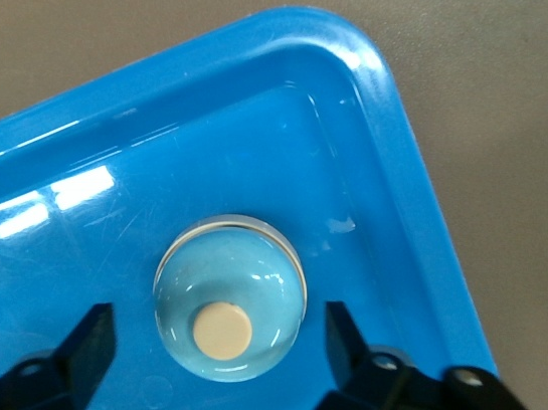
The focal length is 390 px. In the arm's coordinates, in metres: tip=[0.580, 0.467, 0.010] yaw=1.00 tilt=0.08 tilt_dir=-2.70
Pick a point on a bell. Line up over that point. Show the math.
Bell: at (230, 316)
Spot straight below the gripper: (219, 311)
Offset right in the picture ≈ 0.009 m
Offset up in the picture ≈ 0.013 m
Picture right, in the arm's axes = (cos(yaw), sin(yaw)) = (cos(1.00), sin(1.00)) = (0.540, 0.841)
Picture up, in the arm's axes = (-sin(yaw), cos(yaw)) = (-0.841, 0.540)
Move = offset right × picture right + offset up × picture up = 0.009 × (0.540, 0.841) + 0.013 × (-0.841, 0.540) = (-0.006, 0.015) m
Target = tip + move = (0.580, 0.467) + (-0.006, 0.015) = (0.574, 0.482) m
Length of the move = √((-0.006)² + 0.015²) = 0.016 m
Already lined up (within 0.02 m)? 0.016 < 0.02, so yes
